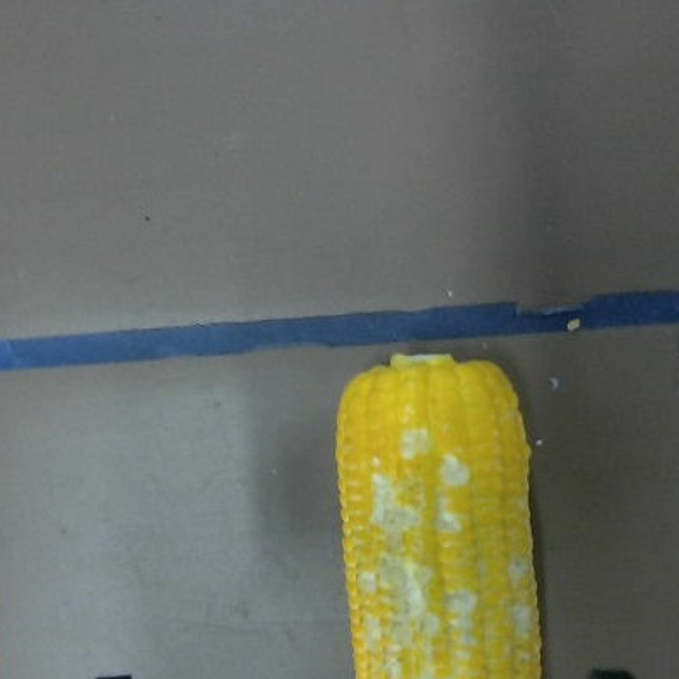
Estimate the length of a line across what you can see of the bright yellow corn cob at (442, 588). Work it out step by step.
Real size ≈ 4.8 cm
Edges: (350, 594), (534, 584)
Size in the image = √((534 - 350)² + (594 - 584)²) = 184 px
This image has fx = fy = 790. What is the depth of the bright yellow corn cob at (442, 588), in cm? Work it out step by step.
Distance from the camera = focal length × real size / size in the image = 790 × 4.8 / 184 = 20.6 cm
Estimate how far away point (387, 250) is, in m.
0.240
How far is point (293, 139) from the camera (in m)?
0.242
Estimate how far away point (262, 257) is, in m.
0.244
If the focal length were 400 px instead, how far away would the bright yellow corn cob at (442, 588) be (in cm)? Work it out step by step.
Distance from the camera = focal length × real size / size in the image = 400 × 4.8 / 184 = 10.4 cm
